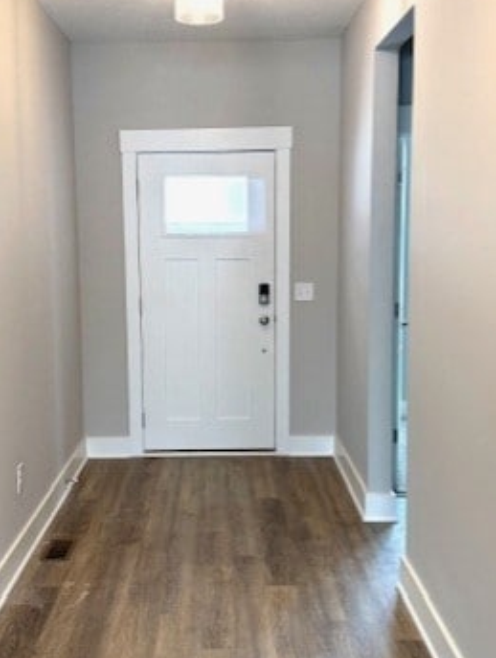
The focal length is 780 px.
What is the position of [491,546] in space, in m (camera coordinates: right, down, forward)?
(0.63, 0.56, 2.05)

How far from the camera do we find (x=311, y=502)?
4031 millimetres

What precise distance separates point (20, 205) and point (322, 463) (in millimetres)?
2395

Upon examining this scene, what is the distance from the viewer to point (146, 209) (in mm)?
4659

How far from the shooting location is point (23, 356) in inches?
131

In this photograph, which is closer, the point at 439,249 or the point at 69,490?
the point at 439,249

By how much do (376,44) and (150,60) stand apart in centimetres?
156

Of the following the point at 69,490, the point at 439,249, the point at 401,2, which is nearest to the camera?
the point at 439,249

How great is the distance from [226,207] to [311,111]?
0.74 metres

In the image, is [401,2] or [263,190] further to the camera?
[263,190]

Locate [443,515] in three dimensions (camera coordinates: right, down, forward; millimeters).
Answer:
(619, 595, 2513)

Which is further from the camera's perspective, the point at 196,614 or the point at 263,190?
the point at 263,190

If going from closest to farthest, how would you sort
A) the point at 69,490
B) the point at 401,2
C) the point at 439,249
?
the point at 439,249 → the point at 401,2 → the point at 69,490

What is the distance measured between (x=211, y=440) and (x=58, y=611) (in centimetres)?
212

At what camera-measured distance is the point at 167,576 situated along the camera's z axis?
3.13 metres

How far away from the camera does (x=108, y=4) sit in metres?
3.73

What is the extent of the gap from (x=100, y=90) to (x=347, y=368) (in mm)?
2154

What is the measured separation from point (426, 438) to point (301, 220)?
2231 millimetres

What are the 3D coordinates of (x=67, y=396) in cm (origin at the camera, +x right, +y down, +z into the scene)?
(-100, 38, 428)

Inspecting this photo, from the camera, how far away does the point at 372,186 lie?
3655 mm

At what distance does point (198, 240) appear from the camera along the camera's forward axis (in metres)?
4.70

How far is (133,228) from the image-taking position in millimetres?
4673

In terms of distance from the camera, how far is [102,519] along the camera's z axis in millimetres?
3777
